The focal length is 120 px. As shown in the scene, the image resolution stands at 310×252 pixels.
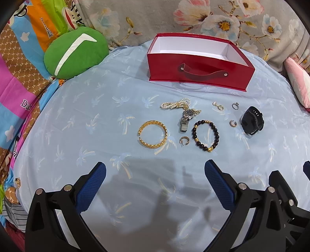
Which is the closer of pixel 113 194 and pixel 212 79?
pixel 113 194

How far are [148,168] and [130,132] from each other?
87 millimetres

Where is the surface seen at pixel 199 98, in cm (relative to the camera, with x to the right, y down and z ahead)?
(11.5, -7.0, 29.1)

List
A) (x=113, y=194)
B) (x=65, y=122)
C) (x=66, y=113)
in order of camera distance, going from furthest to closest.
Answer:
1. (x=66, y=113)
2. (x=65, y=122)
3. (x=113, y=194)

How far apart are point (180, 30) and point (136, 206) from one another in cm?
70.1

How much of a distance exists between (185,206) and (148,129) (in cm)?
16.3

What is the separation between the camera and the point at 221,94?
0.301m

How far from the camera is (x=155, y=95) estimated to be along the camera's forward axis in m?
0.308

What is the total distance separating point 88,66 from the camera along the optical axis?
0.490 metres

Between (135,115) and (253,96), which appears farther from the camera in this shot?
(253,96)

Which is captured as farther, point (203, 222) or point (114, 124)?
point (114, 124)

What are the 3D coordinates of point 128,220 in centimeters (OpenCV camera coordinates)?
(-4.2, 14.9, 14.6)

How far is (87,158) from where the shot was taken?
0.704 feet

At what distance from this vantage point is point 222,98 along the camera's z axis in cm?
29.1

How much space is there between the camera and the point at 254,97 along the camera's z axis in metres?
0.291

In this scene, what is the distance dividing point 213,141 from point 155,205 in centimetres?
15.8

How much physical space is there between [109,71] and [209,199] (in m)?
0.509

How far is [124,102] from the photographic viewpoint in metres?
0.302

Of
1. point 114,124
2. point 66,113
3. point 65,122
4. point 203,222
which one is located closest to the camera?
point 203,222

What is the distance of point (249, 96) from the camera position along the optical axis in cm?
29.2

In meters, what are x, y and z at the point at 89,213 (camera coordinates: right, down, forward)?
(-0.116, 0.154, 0.149)

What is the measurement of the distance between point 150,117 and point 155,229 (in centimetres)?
22.0

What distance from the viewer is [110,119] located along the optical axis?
0.895 ft
